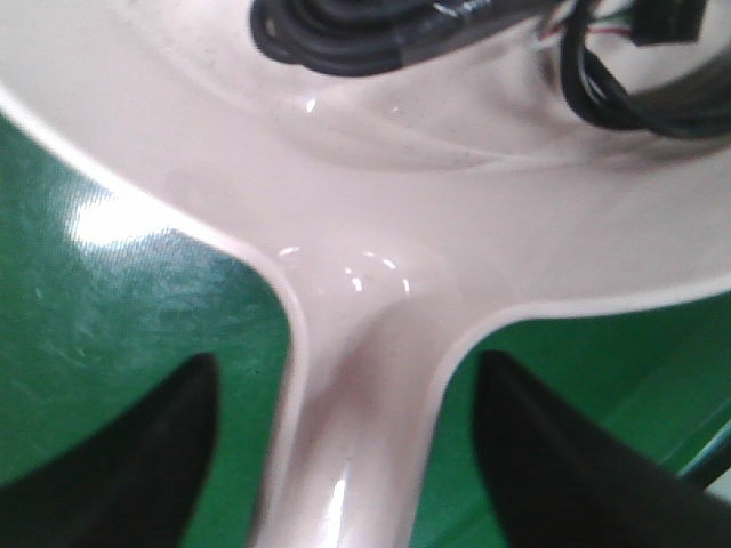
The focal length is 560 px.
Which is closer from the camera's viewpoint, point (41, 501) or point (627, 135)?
point (41, 501)

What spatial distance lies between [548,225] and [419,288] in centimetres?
4.4

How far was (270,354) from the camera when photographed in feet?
0.604

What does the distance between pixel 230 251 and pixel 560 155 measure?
95 millimetres

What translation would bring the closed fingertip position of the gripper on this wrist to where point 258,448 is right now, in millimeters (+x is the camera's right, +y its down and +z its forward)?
(-32, 39, 75)

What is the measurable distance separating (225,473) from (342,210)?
112mm

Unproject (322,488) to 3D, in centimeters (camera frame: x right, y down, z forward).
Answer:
(-0.5, 4.7, 11.1)

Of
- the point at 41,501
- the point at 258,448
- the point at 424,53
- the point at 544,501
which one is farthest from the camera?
the point at 258,448

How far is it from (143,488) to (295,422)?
0.066 meters

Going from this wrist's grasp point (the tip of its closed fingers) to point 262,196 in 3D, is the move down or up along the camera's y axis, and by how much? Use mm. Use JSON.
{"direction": "up", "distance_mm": 42}

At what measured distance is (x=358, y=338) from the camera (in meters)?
0.115

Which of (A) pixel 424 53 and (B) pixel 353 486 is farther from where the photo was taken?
(A) pixel 424 53

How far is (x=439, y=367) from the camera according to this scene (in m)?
0.109

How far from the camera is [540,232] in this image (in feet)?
0.465

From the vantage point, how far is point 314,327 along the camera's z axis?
0.367 feet

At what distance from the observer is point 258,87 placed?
14.5cm

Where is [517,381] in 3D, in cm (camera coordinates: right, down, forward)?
(3.1, 2.5, 10.4)

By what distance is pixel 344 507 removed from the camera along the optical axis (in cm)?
11.1

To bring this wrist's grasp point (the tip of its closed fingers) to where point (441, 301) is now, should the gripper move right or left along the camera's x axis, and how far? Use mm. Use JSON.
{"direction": "right", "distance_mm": 19}

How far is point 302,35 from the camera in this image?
0.415 ft

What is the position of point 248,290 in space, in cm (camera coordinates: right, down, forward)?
(-3.2, 1.3, 17.5)

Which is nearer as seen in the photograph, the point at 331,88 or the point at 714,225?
the point at 714,225

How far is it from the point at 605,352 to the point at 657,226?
77mm

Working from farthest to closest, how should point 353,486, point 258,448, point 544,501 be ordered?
point 258,448 → point 353,486 → point 544,501

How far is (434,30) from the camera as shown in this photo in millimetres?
127

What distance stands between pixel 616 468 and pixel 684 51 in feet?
0.384

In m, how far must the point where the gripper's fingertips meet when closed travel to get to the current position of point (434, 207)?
0.054
